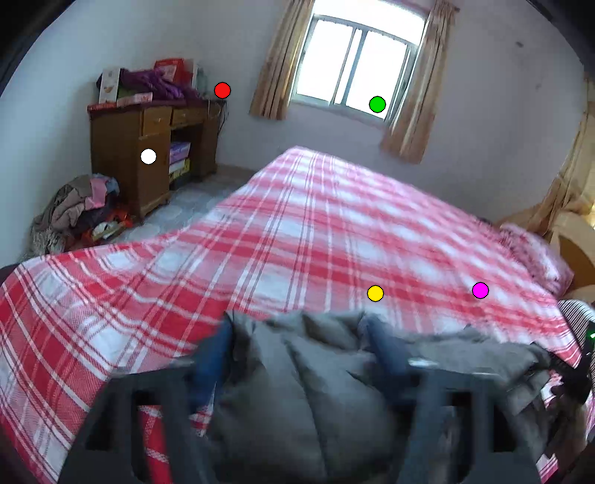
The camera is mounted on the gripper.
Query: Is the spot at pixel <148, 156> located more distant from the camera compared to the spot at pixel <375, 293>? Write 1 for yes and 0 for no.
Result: 1
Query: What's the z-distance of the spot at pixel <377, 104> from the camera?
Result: Approx. 1.69m.
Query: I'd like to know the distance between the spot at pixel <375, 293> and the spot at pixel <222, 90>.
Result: Approx. 2.24m.
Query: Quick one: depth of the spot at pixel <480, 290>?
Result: Approx. 0.50m.
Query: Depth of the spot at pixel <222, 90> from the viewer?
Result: Approx. 1.65m.
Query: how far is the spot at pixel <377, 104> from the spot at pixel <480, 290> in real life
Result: Approx. 1.92m.
